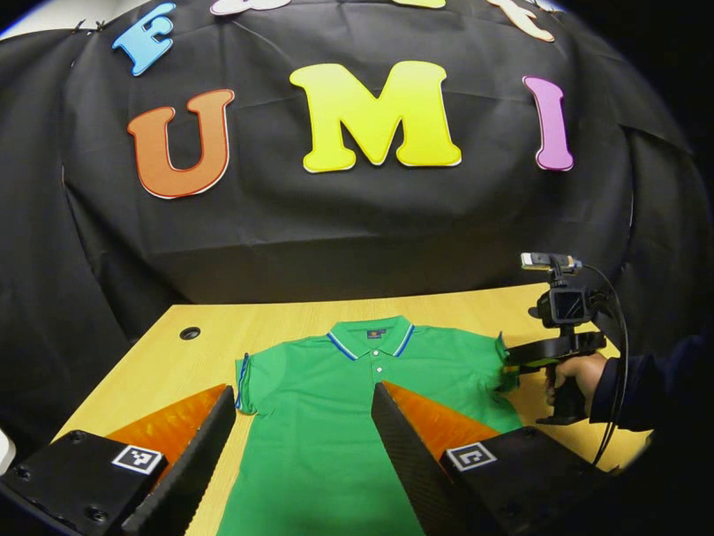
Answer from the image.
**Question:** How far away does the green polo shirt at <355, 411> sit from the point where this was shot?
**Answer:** about 35.7 centimeters

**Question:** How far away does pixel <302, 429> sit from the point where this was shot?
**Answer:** about 32.3 centimeters

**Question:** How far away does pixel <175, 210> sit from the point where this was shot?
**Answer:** about 55.6 centimeters

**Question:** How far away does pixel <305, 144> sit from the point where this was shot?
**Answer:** about 54.1 centimeters

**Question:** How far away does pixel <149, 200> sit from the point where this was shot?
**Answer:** about 53.8 centimeters

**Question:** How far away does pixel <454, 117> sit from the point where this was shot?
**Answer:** about 50.5 centimeters

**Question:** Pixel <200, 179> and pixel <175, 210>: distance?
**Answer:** about 10.8 centimeters

